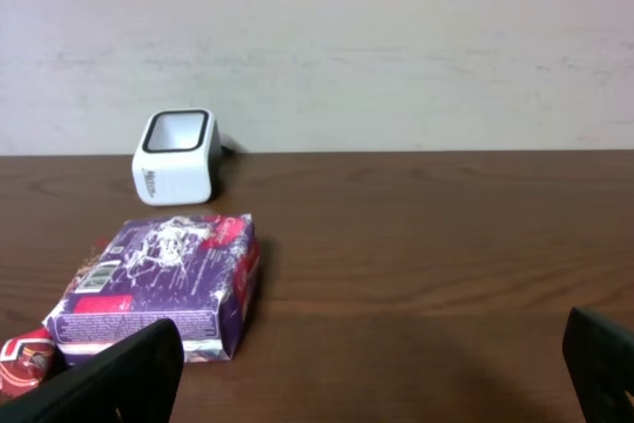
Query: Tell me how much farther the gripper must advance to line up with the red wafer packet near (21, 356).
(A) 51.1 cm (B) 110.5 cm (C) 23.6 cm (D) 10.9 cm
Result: (D)
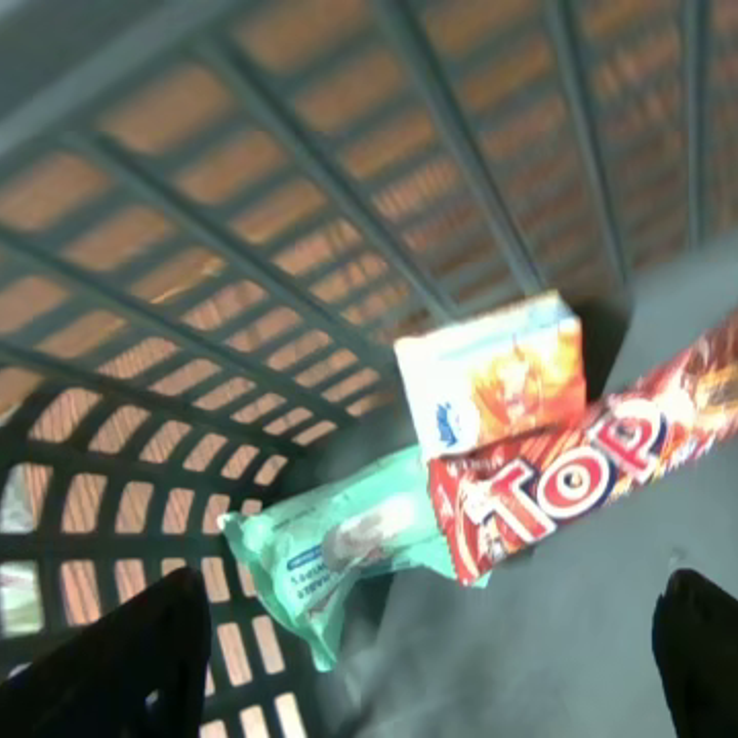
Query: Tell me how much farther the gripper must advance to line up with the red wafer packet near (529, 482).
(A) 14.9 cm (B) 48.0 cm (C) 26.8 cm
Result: (A)
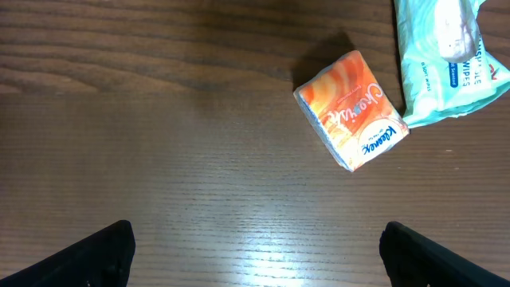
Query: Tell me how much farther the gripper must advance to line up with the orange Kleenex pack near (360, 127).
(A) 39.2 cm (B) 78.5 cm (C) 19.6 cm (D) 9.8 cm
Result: (D)
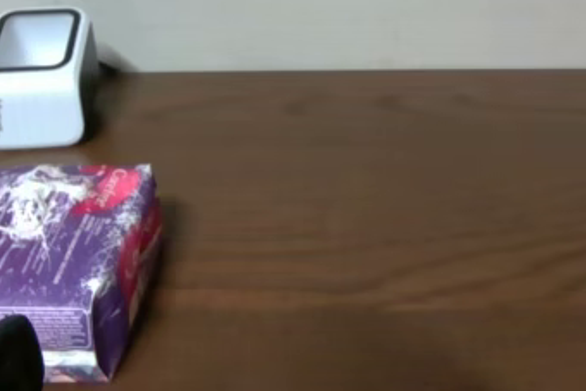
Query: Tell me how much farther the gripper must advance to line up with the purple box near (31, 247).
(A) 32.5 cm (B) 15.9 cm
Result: (B)
